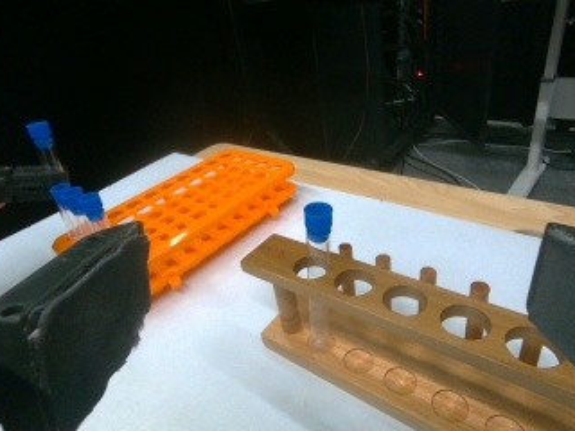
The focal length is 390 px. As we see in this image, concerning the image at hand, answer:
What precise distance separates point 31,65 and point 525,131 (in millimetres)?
2058

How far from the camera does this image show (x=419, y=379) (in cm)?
23.6

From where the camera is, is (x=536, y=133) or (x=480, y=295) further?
(x=536, y=133)

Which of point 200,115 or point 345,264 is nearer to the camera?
point 345,264

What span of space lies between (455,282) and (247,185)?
234 millimetres

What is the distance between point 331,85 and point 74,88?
90.0 cm

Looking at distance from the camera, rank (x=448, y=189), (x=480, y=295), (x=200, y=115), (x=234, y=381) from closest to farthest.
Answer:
1. (x=480, y=295)
2. (x=234, y=381)
3. (x=448, y=189)
4. (x=200, y=115)

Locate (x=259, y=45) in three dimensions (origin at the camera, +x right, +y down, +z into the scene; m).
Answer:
(-0.111, -0.687, 1.577)

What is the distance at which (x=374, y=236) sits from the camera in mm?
391

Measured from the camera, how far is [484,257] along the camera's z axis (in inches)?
13.33

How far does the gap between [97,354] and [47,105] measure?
46.96 inches

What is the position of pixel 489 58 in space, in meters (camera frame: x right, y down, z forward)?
(0.745, -0.579, 1.409)

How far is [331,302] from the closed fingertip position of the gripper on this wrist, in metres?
0.11

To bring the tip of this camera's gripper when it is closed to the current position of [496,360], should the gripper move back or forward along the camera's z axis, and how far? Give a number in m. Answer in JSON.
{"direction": "forward", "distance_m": 0.052}

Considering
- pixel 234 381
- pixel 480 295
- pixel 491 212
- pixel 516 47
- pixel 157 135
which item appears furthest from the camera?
pixel 516 47

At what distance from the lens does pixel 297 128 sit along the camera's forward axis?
168.8 cm

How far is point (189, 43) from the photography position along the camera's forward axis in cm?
145.0

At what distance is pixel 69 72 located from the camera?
108.2 cm

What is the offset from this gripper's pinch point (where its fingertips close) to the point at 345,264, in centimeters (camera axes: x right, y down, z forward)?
(2.3, 2.1, 12.0)

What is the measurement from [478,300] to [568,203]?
148.9cm

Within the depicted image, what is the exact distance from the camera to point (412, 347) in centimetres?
25.7

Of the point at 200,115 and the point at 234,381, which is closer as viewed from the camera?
the point at 234,381

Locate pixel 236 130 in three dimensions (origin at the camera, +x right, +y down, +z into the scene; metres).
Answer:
(-0.225, -0.379, 1.738)

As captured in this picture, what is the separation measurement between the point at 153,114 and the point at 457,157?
1.35 metres

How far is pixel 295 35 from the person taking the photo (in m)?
1.49

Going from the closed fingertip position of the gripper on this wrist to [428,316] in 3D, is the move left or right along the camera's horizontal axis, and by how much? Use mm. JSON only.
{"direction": "right", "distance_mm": 58}

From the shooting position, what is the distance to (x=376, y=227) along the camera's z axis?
0.40 metres
